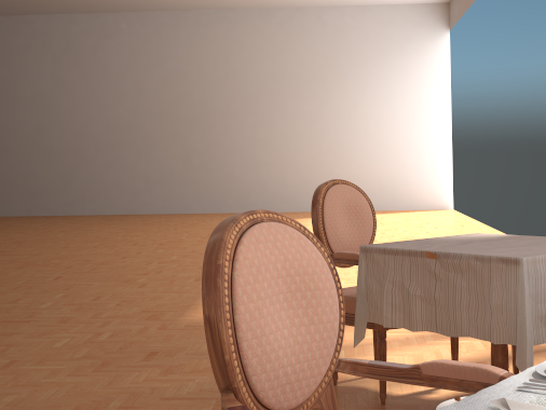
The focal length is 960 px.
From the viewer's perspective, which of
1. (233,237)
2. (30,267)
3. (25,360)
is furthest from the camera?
(30,267)

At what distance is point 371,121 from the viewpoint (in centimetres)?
1850

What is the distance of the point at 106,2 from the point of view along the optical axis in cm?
1759

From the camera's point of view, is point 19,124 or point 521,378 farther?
point 19,124

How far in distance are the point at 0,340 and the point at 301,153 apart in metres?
13.3

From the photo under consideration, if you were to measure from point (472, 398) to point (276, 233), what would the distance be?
59 centimetres

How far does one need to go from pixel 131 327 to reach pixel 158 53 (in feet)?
43.8

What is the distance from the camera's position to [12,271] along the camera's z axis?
9294 mm

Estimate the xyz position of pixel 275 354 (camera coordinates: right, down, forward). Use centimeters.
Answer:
(1, 28, 179)

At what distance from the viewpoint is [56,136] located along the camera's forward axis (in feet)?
62.2

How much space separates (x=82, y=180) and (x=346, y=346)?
14390 millimetres

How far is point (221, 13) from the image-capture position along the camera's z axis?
18613mm

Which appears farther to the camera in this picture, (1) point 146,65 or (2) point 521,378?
(1) point 146,65

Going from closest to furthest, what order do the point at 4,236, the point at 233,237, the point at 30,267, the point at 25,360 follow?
the point at 233,237 → the point at 25,360 → the point at 30,267 → the point at 4,236

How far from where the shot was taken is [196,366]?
4.86m

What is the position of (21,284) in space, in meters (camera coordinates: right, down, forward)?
(-2.16, 0.68, 8.29)

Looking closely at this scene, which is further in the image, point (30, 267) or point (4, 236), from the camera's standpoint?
point (4, 236)

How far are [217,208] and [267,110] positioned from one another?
2157mm

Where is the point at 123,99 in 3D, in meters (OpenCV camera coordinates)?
(-2.95, -2.08, 18.84)

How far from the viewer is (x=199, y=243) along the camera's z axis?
12.0 metres

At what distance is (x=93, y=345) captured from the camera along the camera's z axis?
5.45 metres

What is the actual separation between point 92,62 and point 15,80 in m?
1.59

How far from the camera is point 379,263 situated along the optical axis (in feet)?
12.4
